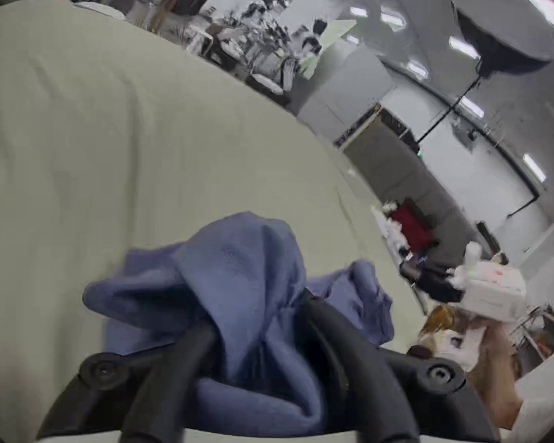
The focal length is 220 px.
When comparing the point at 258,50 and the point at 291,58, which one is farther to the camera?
the point at 258,50

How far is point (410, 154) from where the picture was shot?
105.0 cm

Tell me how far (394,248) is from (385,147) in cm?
71.9

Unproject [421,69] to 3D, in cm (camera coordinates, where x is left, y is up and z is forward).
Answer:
(-536.1, 529.8, 533.3)

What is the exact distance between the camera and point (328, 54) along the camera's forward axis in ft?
9.163

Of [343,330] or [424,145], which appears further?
[424,145]

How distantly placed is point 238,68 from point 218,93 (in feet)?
10.947

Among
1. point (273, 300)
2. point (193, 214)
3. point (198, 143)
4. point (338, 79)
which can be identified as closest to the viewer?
point (273, 300)

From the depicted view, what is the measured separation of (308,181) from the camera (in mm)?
560

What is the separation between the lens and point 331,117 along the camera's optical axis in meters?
3.221

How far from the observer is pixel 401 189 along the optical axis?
1068 millimetres

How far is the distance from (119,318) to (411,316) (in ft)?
2.125

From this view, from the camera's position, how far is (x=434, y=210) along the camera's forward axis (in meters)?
0.915

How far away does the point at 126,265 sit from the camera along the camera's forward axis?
0.146 metres

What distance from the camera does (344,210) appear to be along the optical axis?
0.617m

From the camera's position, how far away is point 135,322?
0.104 metres

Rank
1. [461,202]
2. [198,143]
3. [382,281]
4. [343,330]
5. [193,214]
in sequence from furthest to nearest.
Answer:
1. [461,202]
2. [382,281]
3. [198,143]
4. [193,214]
5. [343,330]

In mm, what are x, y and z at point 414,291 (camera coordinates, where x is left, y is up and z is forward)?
(-482, -261, 647)

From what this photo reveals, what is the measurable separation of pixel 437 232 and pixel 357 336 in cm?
112.2

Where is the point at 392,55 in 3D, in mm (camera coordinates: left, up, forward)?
(-4467, 6075, 5737)

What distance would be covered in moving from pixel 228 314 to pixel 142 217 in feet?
0.520

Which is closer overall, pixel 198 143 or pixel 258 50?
pixel 198 143

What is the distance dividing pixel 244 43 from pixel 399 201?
3553mm
